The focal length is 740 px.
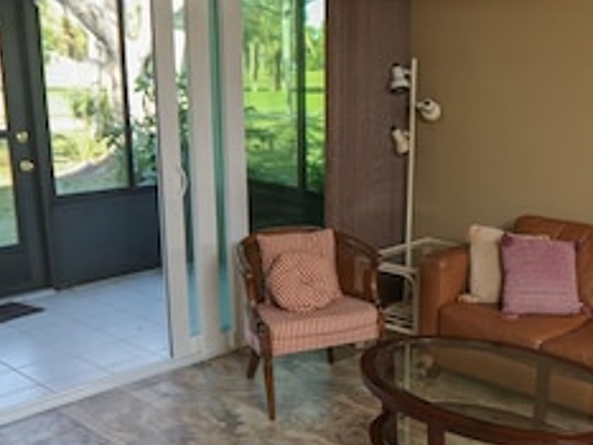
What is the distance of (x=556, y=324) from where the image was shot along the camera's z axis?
3450mm

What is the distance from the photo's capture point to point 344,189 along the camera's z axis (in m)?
4.56

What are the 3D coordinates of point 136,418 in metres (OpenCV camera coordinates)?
(-0.69, 0.91, 3.73)

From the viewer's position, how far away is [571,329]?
3.38m

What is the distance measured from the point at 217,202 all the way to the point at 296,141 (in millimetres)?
621

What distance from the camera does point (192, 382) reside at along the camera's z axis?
13.4 feet

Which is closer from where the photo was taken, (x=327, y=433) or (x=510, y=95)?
(x=327, y=433)

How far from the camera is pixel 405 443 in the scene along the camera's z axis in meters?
3.10

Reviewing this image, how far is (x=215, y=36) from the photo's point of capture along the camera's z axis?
4.18 metres

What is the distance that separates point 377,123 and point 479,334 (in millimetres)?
1679

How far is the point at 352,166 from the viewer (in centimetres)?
459

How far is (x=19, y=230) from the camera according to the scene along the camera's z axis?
572 centimetres

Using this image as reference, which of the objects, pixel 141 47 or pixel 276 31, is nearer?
pixel 276 31

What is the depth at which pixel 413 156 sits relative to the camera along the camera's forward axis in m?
4.87

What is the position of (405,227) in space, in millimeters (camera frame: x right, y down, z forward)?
(743, 35, 4933)

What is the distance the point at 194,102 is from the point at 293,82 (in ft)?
2.08

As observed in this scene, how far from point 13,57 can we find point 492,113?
317 centimetres

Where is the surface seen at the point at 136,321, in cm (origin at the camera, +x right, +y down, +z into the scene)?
(-94, 63, 509)

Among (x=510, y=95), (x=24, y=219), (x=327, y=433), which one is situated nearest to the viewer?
(x=327, y=433)

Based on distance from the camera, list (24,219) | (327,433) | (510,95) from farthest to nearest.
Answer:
(24,219) > (510,95) > (327,433)

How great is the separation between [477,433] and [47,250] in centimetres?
417

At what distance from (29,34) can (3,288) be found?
170cm
